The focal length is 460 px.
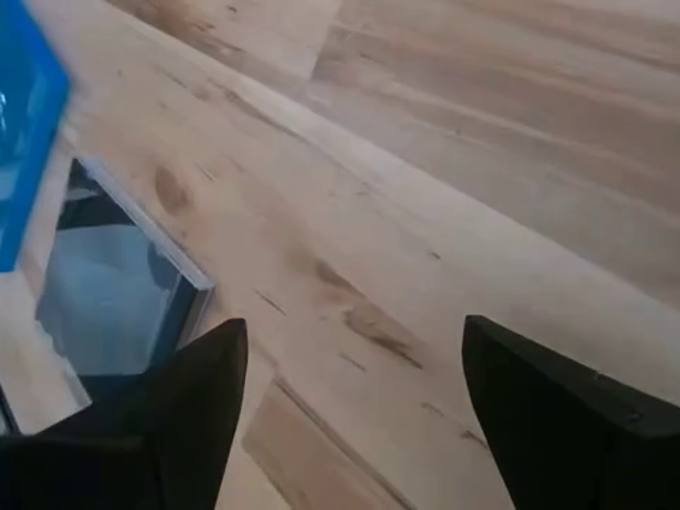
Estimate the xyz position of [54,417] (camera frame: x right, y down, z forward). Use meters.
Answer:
(-0.197, 0.112, 0.302)

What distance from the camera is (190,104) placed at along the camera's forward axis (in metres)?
0.209

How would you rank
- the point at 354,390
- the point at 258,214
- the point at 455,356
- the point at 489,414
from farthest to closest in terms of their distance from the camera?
1. the point at 258,214
2. the point at 354,390
3. the point at 455,356
4. the point at 489,414

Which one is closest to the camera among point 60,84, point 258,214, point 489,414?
point 489,414

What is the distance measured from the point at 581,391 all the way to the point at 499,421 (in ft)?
0.076

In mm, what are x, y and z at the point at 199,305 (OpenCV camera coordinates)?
(-63, 22, 200)

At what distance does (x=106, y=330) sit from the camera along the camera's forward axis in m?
0.246

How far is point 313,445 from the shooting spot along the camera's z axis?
0.541 feet

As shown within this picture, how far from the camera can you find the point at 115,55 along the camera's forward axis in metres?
0.251

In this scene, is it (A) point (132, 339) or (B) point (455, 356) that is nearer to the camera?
(B) point (455, 356)

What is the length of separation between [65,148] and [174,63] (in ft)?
0.411

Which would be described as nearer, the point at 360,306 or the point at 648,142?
the point at 648,142

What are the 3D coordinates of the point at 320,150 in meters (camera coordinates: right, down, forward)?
(-0.007, -0.037, 0.163)

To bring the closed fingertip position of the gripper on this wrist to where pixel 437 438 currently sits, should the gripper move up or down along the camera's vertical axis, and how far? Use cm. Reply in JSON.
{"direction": "down", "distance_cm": 3.6}

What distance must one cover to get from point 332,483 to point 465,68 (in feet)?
0.464

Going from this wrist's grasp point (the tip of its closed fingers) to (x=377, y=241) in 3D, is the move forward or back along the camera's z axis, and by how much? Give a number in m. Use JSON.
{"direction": "forward", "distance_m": 0.040}

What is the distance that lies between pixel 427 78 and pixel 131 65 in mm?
179

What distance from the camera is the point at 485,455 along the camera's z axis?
0.128 metres

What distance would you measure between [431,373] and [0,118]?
370 mm

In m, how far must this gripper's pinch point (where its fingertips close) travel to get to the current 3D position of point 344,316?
0.047

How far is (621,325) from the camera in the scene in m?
0.110

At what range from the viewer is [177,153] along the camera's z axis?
21.5 cm

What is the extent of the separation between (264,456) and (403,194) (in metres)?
0.117

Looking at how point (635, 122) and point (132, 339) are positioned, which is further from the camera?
point (132, 339)

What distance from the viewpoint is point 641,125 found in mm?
108

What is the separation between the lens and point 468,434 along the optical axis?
0.131 metres

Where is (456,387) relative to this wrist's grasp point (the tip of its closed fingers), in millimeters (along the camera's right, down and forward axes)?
(29, 19, 24)
